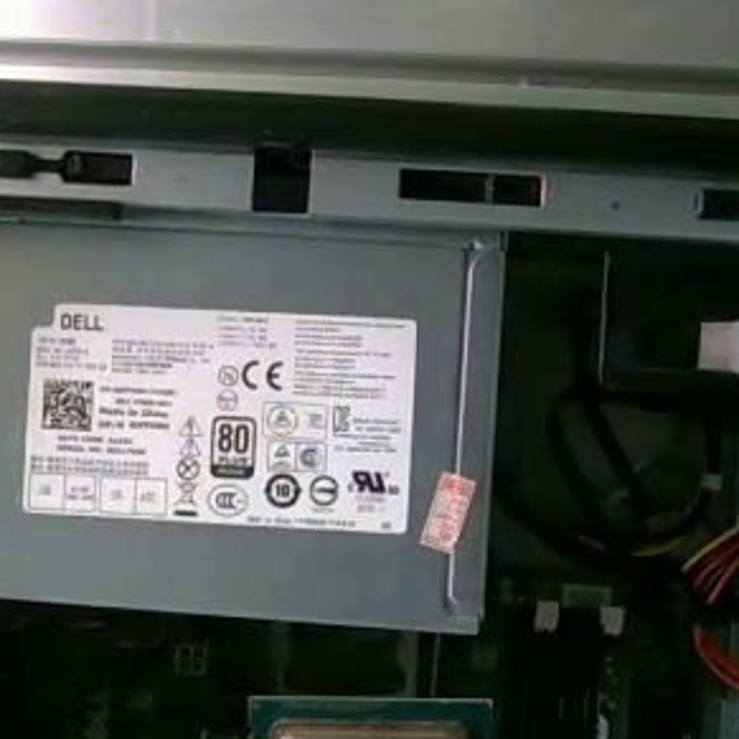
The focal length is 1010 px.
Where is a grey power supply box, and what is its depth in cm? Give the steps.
Position in the image: (153, 417)
Edge pixels: (154, 607), (182, 228)
Apparent size = √((182 - 154)² + (607 - 228)²) = 380 px
Real size ≈ 7.7 cm
Depth = focal length · real size / apparent size = 1010 · 7.7 / 380 = 20.5 cm
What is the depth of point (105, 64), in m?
0.366
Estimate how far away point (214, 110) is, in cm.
18.9
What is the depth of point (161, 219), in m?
0.202
